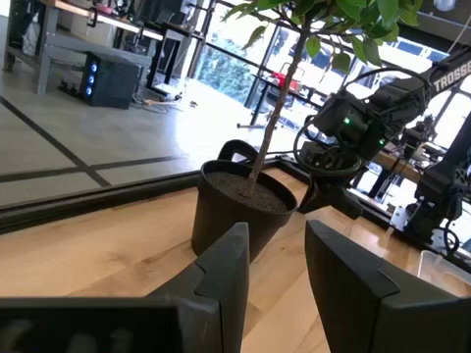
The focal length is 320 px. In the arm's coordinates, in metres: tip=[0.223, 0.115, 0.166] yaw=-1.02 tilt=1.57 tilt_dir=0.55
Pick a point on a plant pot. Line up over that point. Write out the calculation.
Plant pot: pixel (222, 211)
Where the gripper would land: below the picture
Offset right in the picture ≈ 0.000 m
Offset up in the picture ≈ 0.208 m
Picture right, in the arm's axes = (cos(yaw), sin(yaw)) = (cos(-1.02), sin(-1.02)) = (0.523, -0.852)
Picture up, in the arm's axes = (-sin(yaw), cos(yaw)) = (0.852, 0.523)
Move = offset right * picture right + offset up * picture up = 0.000 * (0.523, -0.852) + 0.208 * (0.852, 0.523) = (0.177, 0.109) m
Goal = tip + move = (0.223, 0.115) + (0.177, 0.109) = (0.400, 0.224) m
Length of the move = sqrt(0.177^2 + 0.109^2) = 0.208 m
Lined up before the move (within 0.02 m)? 0.208 >= 0.02, so no
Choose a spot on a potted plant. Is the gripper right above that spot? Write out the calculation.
Potted plant: pixel (248, 194)
Where the gripper would land: below the picture
Offset right in the picture ≈ 0.027 m
Offset up in the picture ≈ 0.257 m
Picture right, in the arm's axes = (cos(yaw), sin(yaw)) = (cos(-1.02), sin(-1.02)) = (0.523, -0.852)
Picture up, in the arm's axes = (-sin(yaw), cos(yaw)) = (0.852, 0.523)
Move = offset right * picture right + offset up * picture up = 0.027 * (0.523, -0.852) + 0.257 * (0.852, 0.523) = (0.233, 0.111) m
Goal = tip + move = (0.223, 0.115) + (0.233, 0.111) = (0.456, 0.226) m
Length of the move = sqrt(0.233^2 + 0.111^2) = 0.258 m
Lined up (within 0.02 m)? 0.258 >= 0.02, so no
